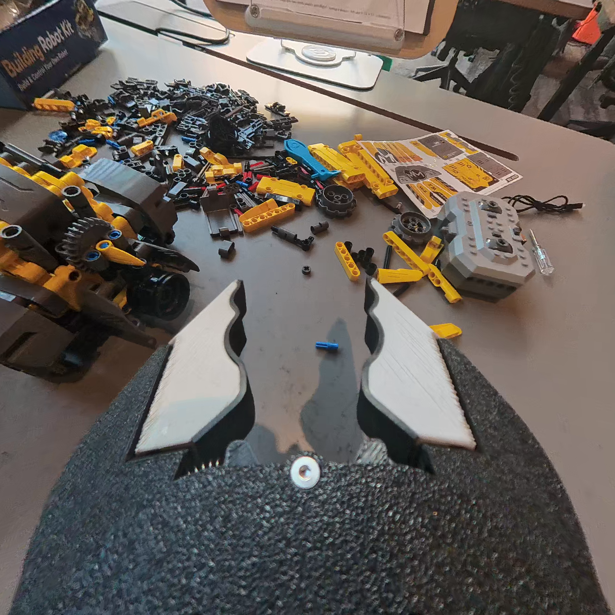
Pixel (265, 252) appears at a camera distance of 8.9 in.
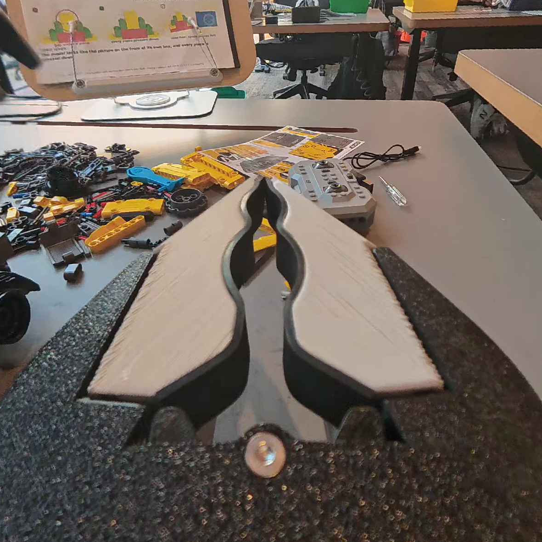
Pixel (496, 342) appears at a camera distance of 9.2 in.
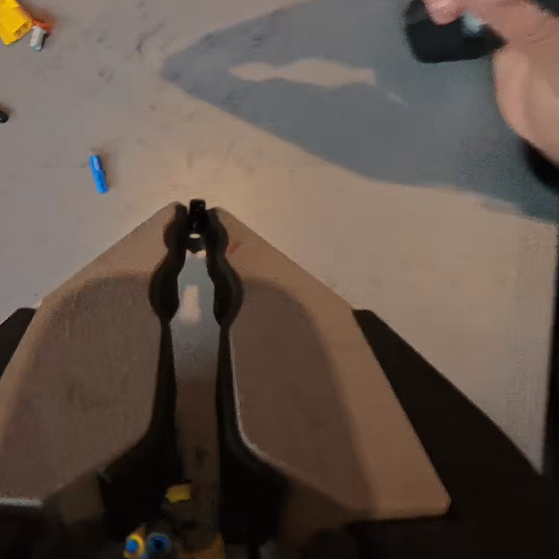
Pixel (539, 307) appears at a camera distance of 9.9 in.
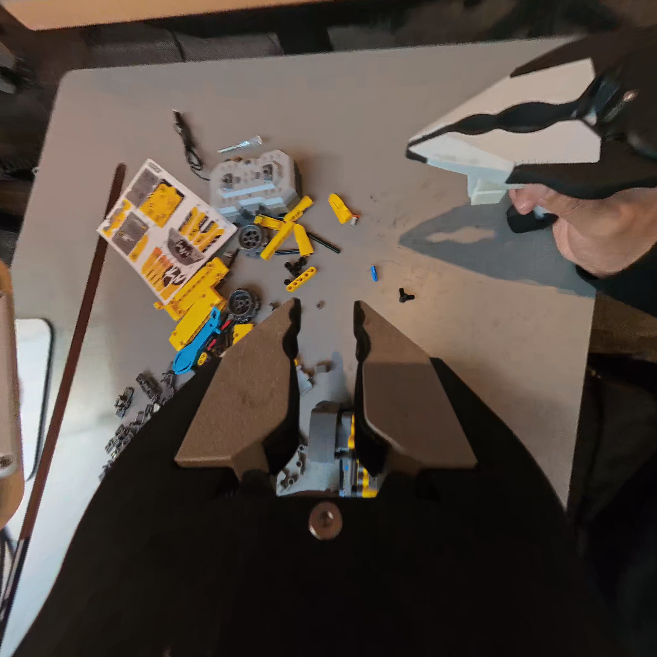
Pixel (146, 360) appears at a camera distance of 13.9 in.
